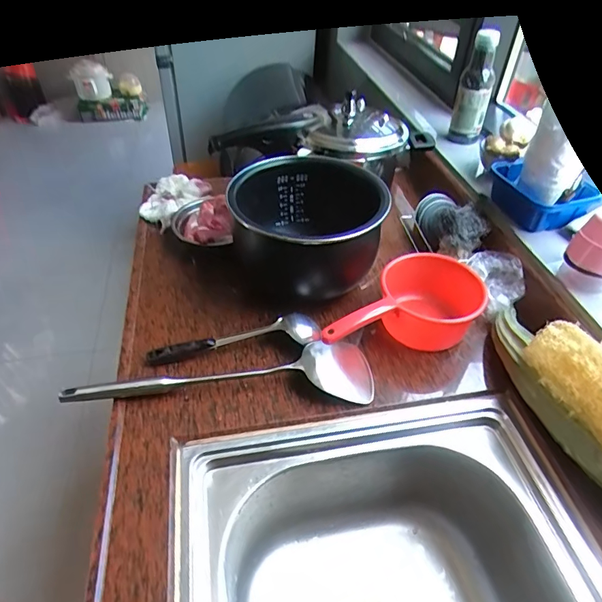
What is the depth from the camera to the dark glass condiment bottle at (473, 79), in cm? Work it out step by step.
Edge pixels: (492, 28), (460, 143)
Actual size across the line of sight ~ 23.1 cm
Apparent size = sqrt((492 - 460)**2 + (143 - 28)**2) = 119 px
Focal length ~ 450 px
Depth = focal length * actual size / apparent size = 450 * 23.1 / 119 = 87.4 cm
